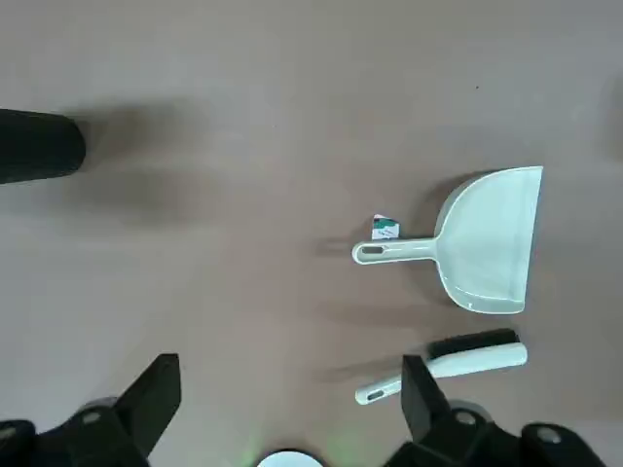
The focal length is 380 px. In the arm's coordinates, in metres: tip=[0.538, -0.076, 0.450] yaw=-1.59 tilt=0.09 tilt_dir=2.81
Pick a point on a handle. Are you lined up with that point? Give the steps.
Handle: at (377, 252)
Where the gripper would land: (320, 210)
Gap right in the picture ≈ 0.084 m
Gap up in the picture ≈ -0.055 m
Picture right, in the arm's axes = (cos(yaw), sin(yaw)) = (cos(-1.59), sin(-1.59)) = (-0.019, -1.000)
Picture up, in the arm's axes = (-sin(yaw), cos(yaw)) = (1.000, -0.019)
Move = gap right × picture right + gap up × picture up = 0.084 × (-0.019, -1.000) + (-0.055) × (1.000, -0.019) = (-0.057, -0.083) m
Goal = tip + move = (0.538, -0.076) + (-0.057, -0.083) = (0.481, -0.159) m
Distance to move = √((-0.057)² + (-0.083)²) = 0.101 m
Lined up (within 0.02 m)? 0.101 ≥ 0.02, so no
